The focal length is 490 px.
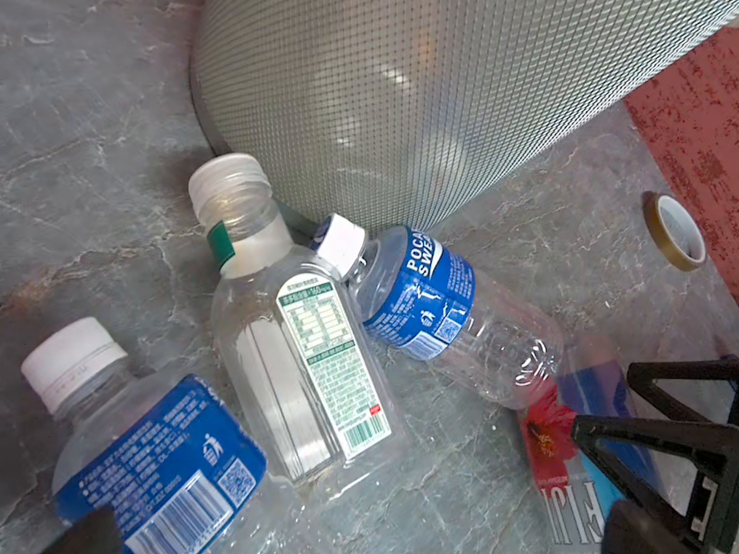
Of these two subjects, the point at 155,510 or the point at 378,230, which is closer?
the point at 155,510

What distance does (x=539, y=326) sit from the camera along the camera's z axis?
0.978 feet

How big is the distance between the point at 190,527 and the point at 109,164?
186 mm

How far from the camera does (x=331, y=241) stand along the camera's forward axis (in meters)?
0.265

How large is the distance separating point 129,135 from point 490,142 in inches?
7.85

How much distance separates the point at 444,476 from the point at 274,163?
0.649 ft

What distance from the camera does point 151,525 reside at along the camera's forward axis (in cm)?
16.1

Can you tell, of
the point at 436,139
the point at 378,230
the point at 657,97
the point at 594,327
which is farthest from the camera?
the point at 657,97

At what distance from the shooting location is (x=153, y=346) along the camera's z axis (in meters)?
0.239

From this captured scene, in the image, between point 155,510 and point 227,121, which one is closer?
point 155,510

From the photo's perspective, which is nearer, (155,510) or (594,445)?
(155,510)

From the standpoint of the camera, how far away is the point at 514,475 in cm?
32.8

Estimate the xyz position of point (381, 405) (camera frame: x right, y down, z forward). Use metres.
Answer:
(0.005, 0.054, 0.224)

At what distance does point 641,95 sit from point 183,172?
70.8cm

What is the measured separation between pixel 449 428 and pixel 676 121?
2.029 feet

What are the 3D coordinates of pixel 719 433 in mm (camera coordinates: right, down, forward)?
(157, 65, 228)

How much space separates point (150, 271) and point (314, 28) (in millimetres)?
140

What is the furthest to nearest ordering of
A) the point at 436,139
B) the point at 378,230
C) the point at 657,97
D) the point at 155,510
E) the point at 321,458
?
1. the point at 657,97
2. the point at 378,230
3. the point at 436,139
4. the point at 321,458
5. the point at 155,510

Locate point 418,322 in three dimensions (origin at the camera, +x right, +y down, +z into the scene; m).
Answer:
(0.026, 0.022, 0.269)

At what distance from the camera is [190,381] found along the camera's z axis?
18.8cm

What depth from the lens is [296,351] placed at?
213 mm

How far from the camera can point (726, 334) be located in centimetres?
57.1

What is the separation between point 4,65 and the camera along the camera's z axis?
25.1cm
